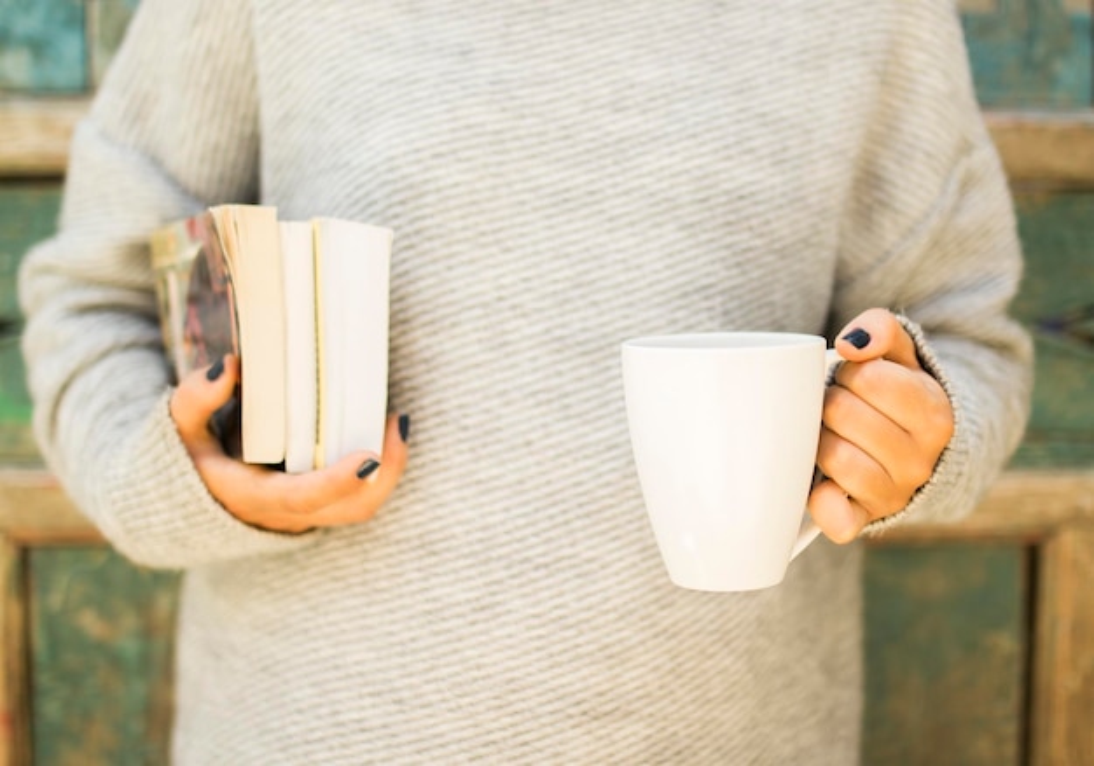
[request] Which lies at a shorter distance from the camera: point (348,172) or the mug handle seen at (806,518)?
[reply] the mug handle seen at (806,518)
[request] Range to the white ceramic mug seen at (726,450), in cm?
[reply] 65.0 cm
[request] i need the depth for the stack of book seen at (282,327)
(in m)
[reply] 0.725 m
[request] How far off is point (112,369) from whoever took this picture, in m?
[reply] 0.844 m
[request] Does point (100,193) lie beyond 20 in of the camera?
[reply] yes
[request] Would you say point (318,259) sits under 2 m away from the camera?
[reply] yes
